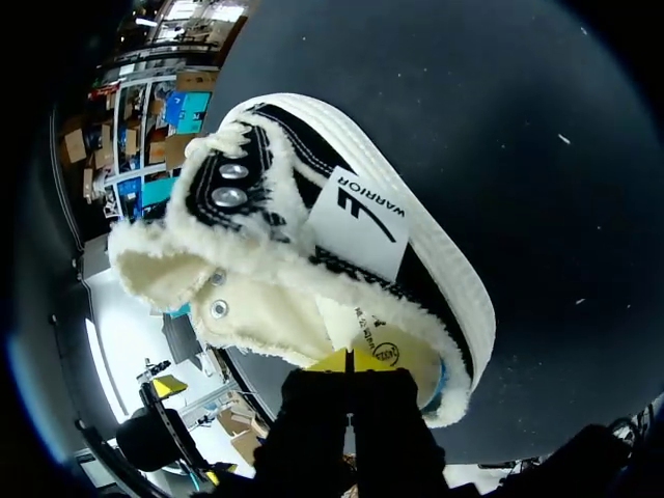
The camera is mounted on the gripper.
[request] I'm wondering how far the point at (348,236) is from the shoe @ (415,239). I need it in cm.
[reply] 3.0 centimetres
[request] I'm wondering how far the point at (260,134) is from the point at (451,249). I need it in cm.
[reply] 10.9 centimetres
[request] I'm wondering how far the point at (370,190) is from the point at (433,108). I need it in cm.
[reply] 6.3 centimetres
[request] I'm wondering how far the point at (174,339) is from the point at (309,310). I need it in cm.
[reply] 317.3 centimetres
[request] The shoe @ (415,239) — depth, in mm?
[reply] 82 millimetres
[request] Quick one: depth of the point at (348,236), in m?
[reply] 0.068 metres
